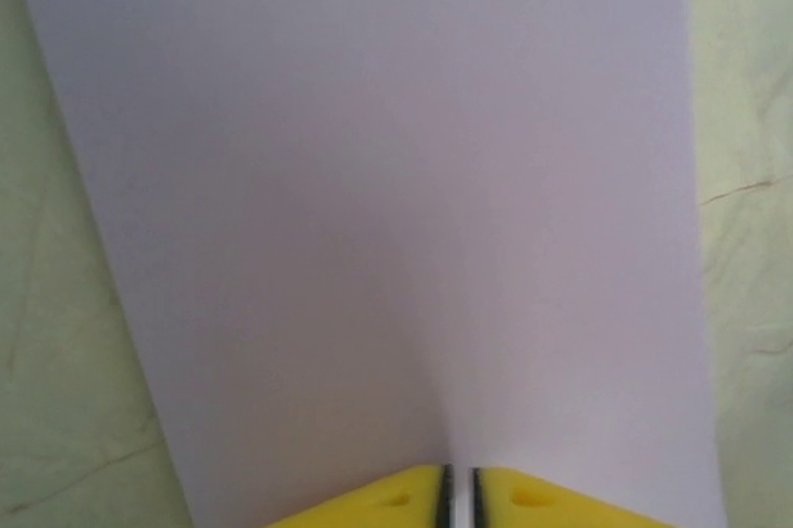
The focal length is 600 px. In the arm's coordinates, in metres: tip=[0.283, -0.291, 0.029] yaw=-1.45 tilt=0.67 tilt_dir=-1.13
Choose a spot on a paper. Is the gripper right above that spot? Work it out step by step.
Paper: pixel (381, 137)
Spot straight below the gripper: (424, 468)
Error right in the picture ≈ -0.007 m
Error up in the picture ≈ 0.054 m
Picture right, in the arm's axes = (cos(yaw), sin(yaw)) = (cos(-1.45), sin(-1.45)) = (0.121, -0.993)
Picture up, in the arm's axes = (-sin(yaw), cos(yaw)) = (0.993, 0.121)
Move = error right × picture right + error up × picture up = -0.007 × (0.121, -0.993) + 0.054 × (0.993, 0.121) = (0.053, 0.013) m
New position = tip + move = (0.283, -0.291) + (0.053, 0.013) = (0.336, -0.278) m
Length of the move = √(0.053² + 0.013²) = 0.055 m
Lined up (within 0.02 m)? 0.055 ≥ 0.02, so no
